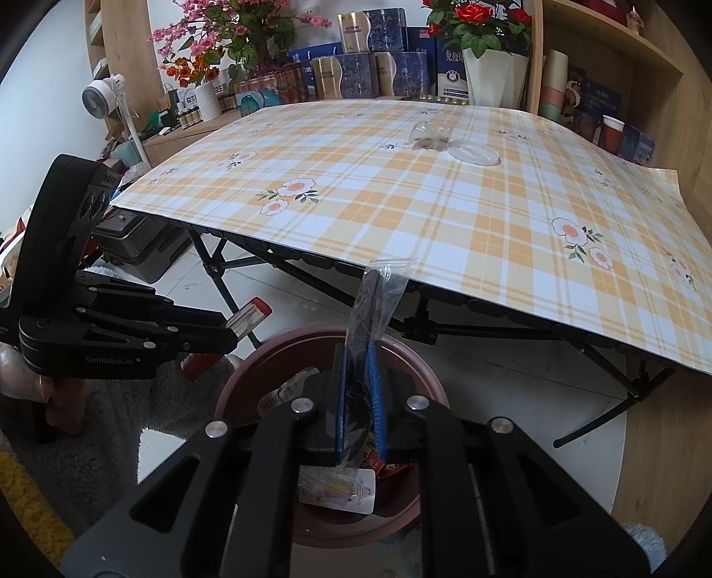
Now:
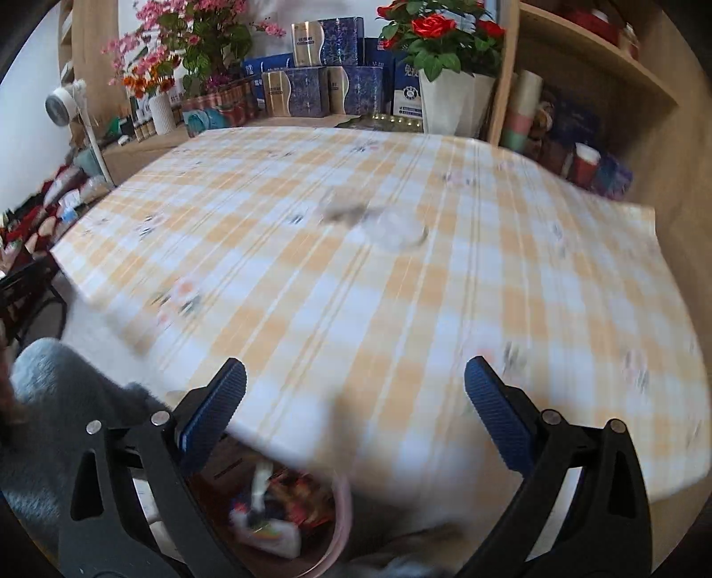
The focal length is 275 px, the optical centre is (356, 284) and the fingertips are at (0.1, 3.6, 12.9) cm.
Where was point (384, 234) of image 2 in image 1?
[469, 155]
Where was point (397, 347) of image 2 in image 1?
[504, 214]
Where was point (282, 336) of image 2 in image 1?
[408, 206]
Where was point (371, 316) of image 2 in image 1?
[478, 196]
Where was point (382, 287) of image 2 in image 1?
[479, 182]
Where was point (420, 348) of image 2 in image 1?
[522, 218]
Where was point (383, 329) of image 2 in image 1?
[490, 204]
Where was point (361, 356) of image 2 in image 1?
[480, 216]
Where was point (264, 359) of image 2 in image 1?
[396, 218]
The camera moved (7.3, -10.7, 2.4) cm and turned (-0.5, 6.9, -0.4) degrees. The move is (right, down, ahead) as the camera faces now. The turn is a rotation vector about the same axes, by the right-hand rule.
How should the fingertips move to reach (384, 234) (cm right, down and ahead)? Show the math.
Same point in image 1: (469, 155)
Lens distortion: too large to triangulate
Depth by eye ≈ 28.0 cm
Right of the camera ≈ 3.0 cm
Down from the camera ≈ -5.2 cm
From the fingertips = (right, down, depth) − fingertips = (3.0, -5.2, 28.0) − (0.1, 3.6, 12.9) = (2.9, -8.8, 15.1) cm
Between the fingers? no
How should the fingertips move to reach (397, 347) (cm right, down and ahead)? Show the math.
Same point in image 1: (504, 214)
Lens distortion: too large to triangulate
Depth by eye ≈ 19.6 cm
Right of the camera = (x − centre x) × depth / focal length = (397 − 356) × 19.6 / 275 = 2.9 cm
Down from the camera = (y − centre y) × depth / focal length = (347 − 284) × 19.6 / 275 = 4.5 cm
From the fingertips = (right, down, depth) − fingertips = (2.9, 4.5, 19.6) − (0.1, 3.6, 12.9) = (2.8, 0.9, 6.7) cm
Between the fingers? no
